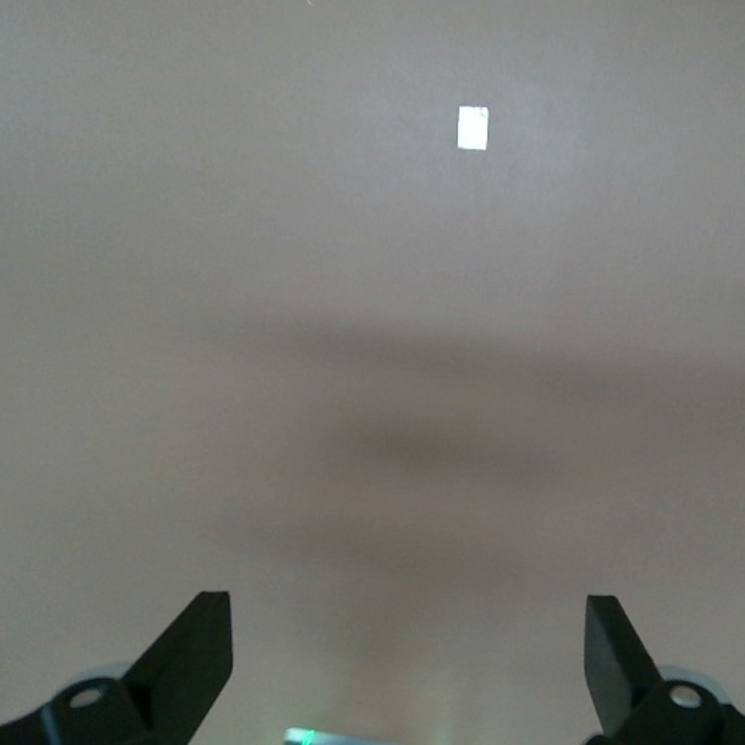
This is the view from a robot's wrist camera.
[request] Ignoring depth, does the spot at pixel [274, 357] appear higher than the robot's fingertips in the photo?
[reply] yes
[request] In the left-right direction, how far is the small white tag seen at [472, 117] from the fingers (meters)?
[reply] right 0.029 m
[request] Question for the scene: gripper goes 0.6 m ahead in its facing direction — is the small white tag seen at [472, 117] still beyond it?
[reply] no
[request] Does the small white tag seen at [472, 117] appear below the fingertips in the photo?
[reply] no
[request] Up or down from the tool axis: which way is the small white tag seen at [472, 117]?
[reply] up
